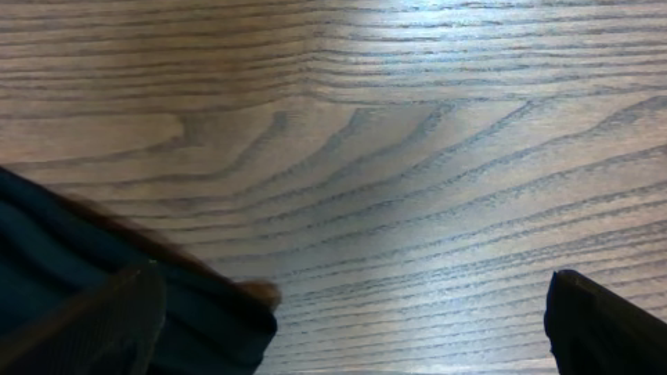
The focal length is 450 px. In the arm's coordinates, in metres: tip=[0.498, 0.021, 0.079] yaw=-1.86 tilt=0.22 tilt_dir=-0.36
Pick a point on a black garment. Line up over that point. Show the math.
Black garment: pixel (11, 255)
Going straight down, the gripper lands at: (353, 164)
Error right in the picture: about -0.130 m
Error up in the picture: about -0.033 m
Picture right, in the arm's axes = (cos(yaw), sin(yaw)) = (cos(-1.86), sin(-1.86)) = (-0.285, -0.958)
Picture up, in the arm's axes = (-sin(yaw), cos(yaw)) = (0.958, -0.285)
Move = error right * picture right + error up * picture up = -0.130 * (-0.285, -0.958) + (-0.033) * (0.958, -0.285) = (0.005, 0.134) m
New position = tip + move = (0.498, 0.021) + (0.005, 0.134) = (0.503, 0.155) m
Distance to move = sqrt(0.005^2 + 0.134^2) = 0.134 m
Lined up to begin with (within 0.02 m)? 0.134 >= 0.02, so no
